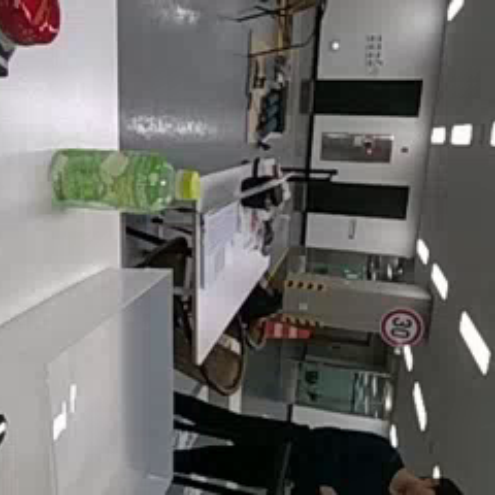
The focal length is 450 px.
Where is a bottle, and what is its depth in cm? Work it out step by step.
Location: (126, 180)
Endpoints: (51, 178), (198, 184)
Apparent span = √((198 − 51)² + (184 − 178)²) = 147 px
True span ≈ 15.3 cm
Distance = focal length × true span / apparent span = 450 × 15.3 / 147 = 46.8 cm
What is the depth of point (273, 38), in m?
4.89
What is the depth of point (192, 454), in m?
2.40
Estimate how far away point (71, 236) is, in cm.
50.7
